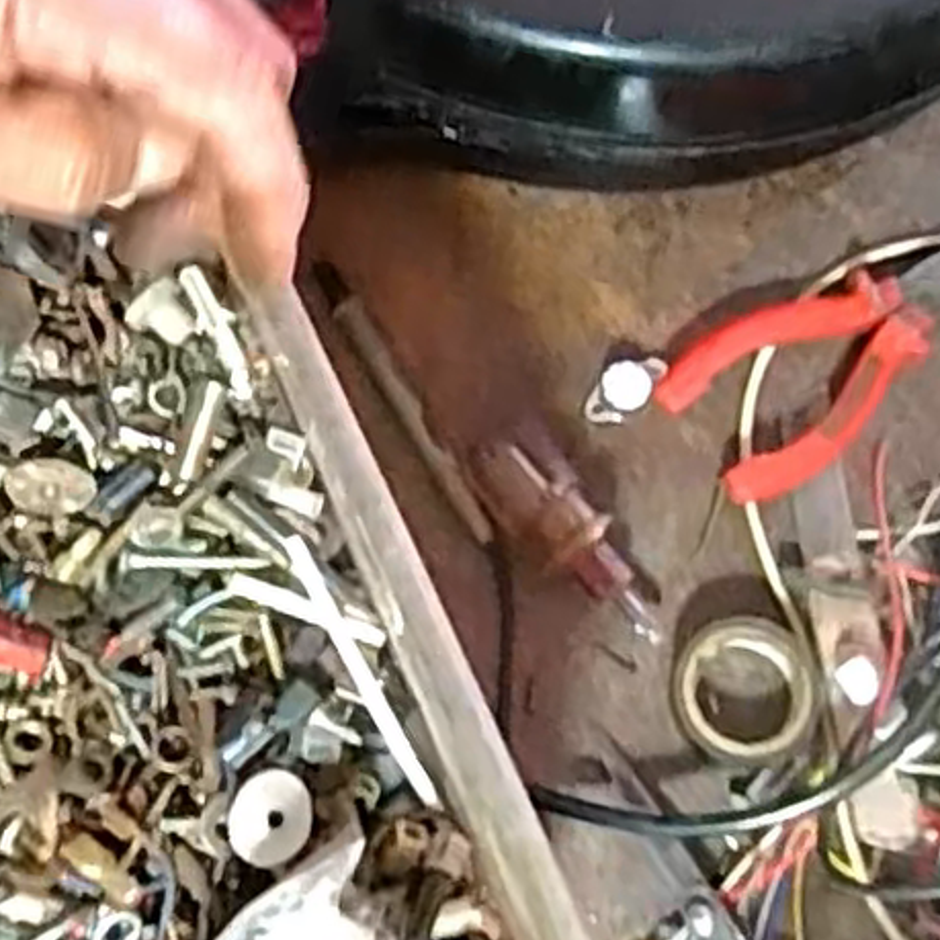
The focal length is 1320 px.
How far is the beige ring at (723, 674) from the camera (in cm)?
39.6
